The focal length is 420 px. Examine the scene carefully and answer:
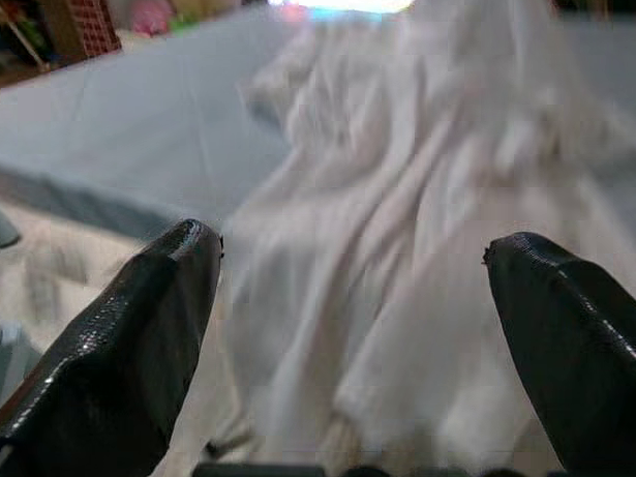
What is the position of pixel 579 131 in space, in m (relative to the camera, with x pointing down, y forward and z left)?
(-0.067, 0.266, -0.165)

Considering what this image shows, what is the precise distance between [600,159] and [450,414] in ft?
0.671

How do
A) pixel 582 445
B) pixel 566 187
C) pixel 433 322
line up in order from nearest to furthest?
pixel 582 445, pixel 433 322, pixel 566 187

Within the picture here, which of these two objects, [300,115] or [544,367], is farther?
[300,115]

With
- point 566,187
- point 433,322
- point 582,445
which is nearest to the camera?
point 582,445

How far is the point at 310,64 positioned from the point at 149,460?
365 mm

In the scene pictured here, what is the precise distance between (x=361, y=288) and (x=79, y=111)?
1.099ft

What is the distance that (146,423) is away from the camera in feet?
0.221

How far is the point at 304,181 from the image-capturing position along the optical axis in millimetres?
241

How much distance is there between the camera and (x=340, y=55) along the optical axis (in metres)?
0.386

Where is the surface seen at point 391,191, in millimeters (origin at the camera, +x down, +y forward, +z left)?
(-25, 223, -39)

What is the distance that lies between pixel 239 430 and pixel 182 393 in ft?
2.903

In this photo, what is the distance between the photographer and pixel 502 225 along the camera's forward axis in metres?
0.201

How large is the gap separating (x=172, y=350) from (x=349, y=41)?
40.4 centimetres

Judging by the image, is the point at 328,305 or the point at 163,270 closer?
the point at 163,270

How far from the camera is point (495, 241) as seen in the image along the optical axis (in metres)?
0.102

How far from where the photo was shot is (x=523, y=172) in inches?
9.18

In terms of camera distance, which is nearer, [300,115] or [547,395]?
[547,395]

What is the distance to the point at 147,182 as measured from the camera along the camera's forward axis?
0.903 feet

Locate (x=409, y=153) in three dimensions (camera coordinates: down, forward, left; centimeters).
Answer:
(-5.0, 24.6, -5.3)

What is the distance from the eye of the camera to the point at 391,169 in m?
0.239

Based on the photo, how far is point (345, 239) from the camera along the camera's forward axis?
196 mm

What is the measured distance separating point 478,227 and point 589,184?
3.46 inches
